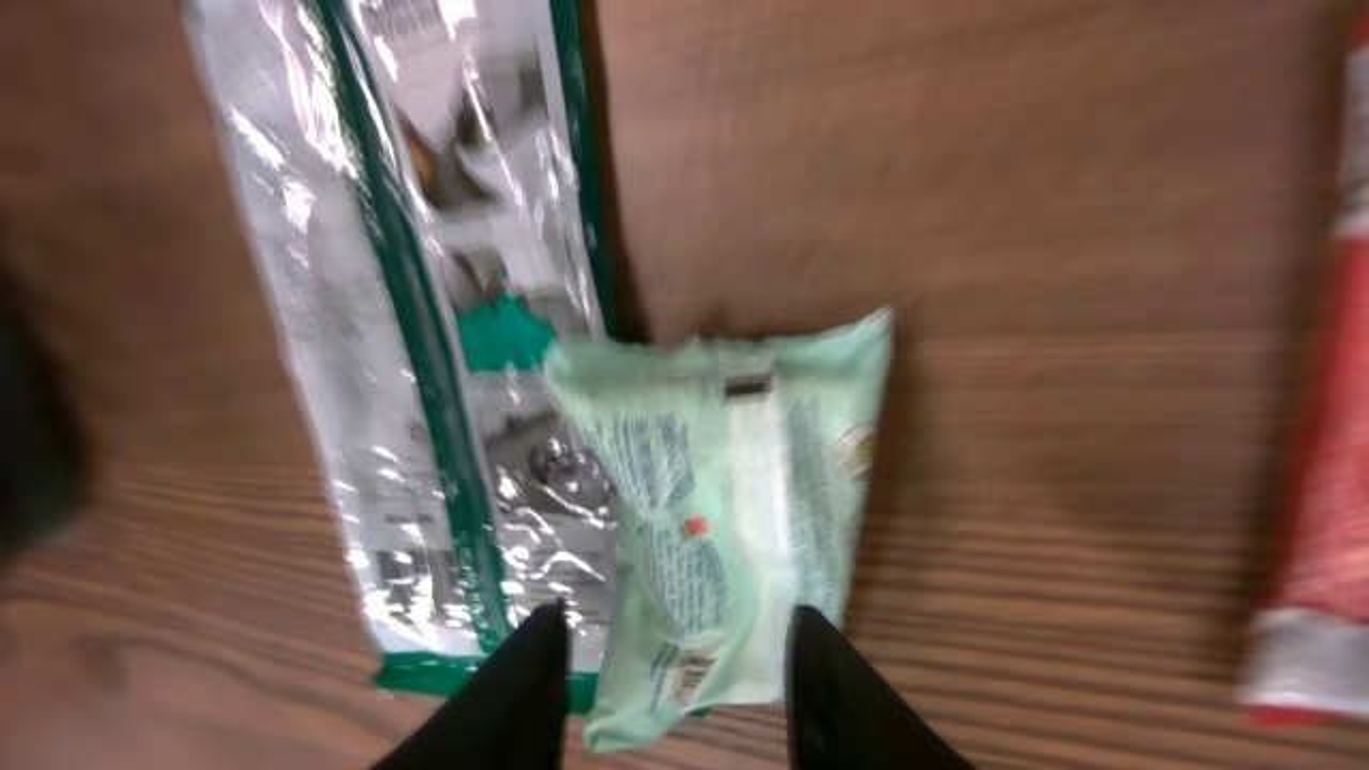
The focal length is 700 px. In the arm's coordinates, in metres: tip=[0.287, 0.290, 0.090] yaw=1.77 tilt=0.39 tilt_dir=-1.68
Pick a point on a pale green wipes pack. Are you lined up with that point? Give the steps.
Pale green wipes pack: at (724, 426)
Where the gripper would land: (788, 457)
Error right in the image ≈ -0.014 m
Error up in the image ≈ 0.006 m
Image right, in the arm's axes = (cos(yaw), sin(yaw)) = (cos(1.77), sin(1.77)) = (-0.198, 0.980)
Image up, in the arm's axes = (-sin(yaw), cos(yaw)) = (-0.980, -0.198)
Move = error right × image right + error up × image up = -0.014 × (-0.198, 0.980) + 0.006 × (-0.980, -0.198) = (-0.003, -0.015) m
Goal = tip + move = (0.287, 0.290) + (-0.003, -0.015) = (0.284, 0.275) m
Length of the move = √((-0.003)² + (-0.015)²) = 0.015 m
Lined up (within 0.02 m)? 0.015 < 0.02, so yes
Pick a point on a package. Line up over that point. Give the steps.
Package: at (401, 110)
Where the gripper would land: (788, 457)
Error right in the image ≈ -0.117 m
Error up in the image ≈ 0.076 m
Image right, in the arm's axes = (cos(yaw), sin(yaw)) = (cos(1.77), sin(1.77)) = (-0.198, 0.980)
Image up, in the arm's axes = (-sin(yaw), cos(yaw)) = (-0.980, -0.198)
Move = error right × image right + error up × image up = -0.117 × (-0.198, 0.980) + 0.076 × (-0.980, -0.198) = (-0.051, -0.130) m
Goal = tip + move = (0.287, 0.290) + (-0.051, -0.130) = (0.236, 0.160) m
Length of the move = √((-0.051)² + (-0.130)²) = 0.140 m
Lined up to begin with (within 0.02 m)? 0.140 ≥ 0.02, so no
